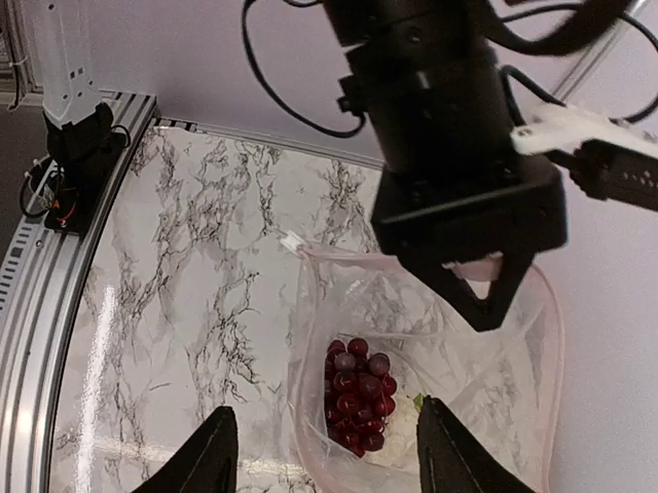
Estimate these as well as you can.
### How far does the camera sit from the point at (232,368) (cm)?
39.1 centimetres

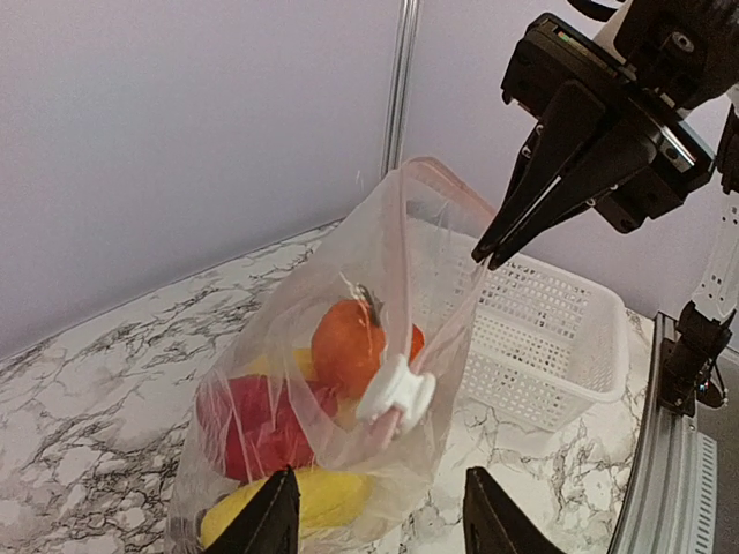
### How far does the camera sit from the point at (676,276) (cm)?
63.3 centimetres

